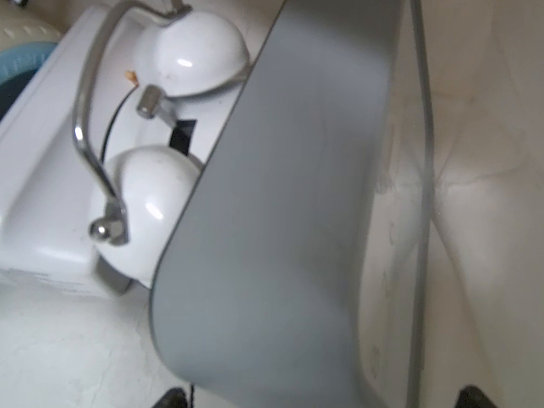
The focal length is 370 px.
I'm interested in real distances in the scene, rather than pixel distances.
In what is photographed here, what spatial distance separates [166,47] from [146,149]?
0.031 meters

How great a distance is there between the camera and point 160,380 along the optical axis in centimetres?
14.1

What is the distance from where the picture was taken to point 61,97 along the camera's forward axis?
4.53 inches

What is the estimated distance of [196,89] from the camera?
114mm

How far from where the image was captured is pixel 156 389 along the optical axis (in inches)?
5.48

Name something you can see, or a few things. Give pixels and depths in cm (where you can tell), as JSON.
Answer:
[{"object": "grey clock", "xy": [292, 219]}, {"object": "white twin-bell alarm clock", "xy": [29, 173], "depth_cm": 10.7}]

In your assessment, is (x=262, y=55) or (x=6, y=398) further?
(x=6, y=398)

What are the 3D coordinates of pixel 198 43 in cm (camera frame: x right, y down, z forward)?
(-2.1, -4.4, 11.4)

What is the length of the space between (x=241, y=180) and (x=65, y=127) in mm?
56

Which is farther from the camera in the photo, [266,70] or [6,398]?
[6,398]

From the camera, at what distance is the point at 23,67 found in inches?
4.74

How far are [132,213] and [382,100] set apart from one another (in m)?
0.068

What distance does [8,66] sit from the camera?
0.386 feet

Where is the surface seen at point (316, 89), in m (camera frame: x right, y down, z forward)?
(0.012, -0.028, 0.096)

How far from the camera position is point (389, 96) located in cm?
9.4

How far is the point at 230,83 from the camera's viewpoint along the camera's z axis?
4.64 inches
